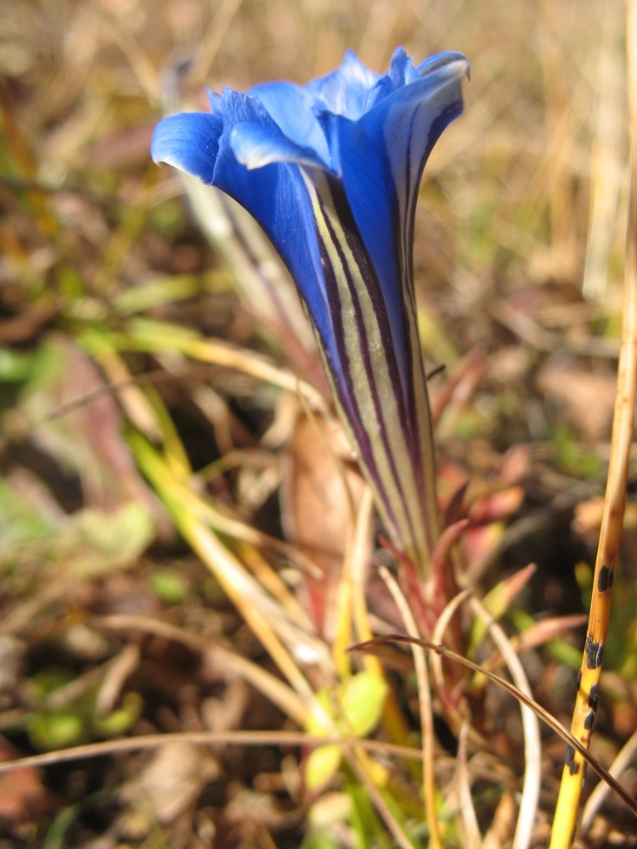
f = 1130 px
ok so the flower tube at (343, 243) and the curved dry stalk at (217, 656), which one is further away from the camera in this shot
The curved dry stalk
What distance is the dry brown leaf at (320, 506) from the camera at? Use centimeters.
15.6 cm
So which is further, pixel (207, 509) or pixel (374, 191)?
Pixel (207, 509)
Straight-line distance, pixel (374, 191) to the flower tube at (343, 243)? Use centimeters.
0.5 cm
Work out whether pixel (319, 469) or pixel (257, 281) is the more distant one.
Pixel (257, 281)
